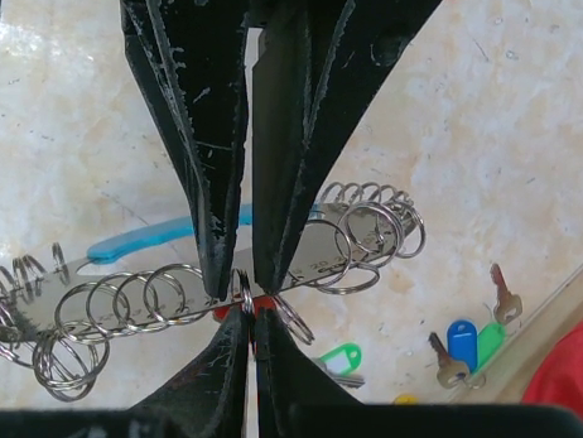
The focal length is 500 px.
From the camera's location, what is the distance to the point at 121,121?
279 mm

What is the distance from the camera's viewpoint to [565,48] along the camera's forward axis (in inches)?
14.26

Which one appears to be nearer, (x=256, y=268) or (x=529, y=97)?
(x=256, y=268)

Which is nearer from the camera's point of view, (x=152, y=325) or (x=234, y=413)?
(x=234, y=413)

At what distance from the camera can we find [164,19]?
8.3 centimetres

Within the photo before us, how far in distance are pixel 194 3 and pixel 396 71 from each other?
0.27 meters

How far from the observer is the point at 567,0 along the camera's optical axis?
35.5cm

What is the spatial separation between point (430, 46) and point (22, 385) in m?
0.33

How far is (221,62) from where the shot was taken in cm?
9.2

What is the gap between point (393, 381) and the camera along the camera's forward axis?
370 mm

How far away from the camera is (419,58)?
1.079 ft

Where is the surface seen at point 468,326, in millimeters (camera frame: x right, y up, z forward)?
(134, -82, 375)

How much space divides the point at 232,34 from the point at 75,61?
8.48 inches

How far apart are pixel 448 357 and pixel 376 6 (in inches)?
13.39

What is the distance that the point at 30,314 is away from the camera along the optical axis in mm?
158

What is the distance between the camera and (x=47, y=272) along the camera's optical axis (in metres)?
0.28

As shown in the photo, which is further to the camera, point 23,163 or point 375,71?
point 23,163

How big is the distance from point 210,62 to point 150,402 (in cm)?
6.0

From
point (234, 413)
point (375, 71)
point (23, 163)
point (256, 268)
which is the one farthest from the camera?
point (23, 163)

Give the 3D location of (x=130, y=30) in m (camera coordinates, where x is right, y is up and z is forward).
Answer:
(-0.043, 0.050, 0.133)

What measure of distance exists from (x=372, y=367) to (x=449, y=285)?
8.3cm

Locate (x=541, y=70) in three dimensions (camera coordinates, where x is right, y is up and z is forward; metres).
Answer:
(0.176, 0.104, 0.359)

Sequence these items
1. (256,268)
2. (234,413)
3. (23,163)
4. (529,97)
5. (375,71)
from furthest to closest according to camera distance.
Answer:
(529,97)
(23,163)
(256,268)
(375,71)
(234,413)
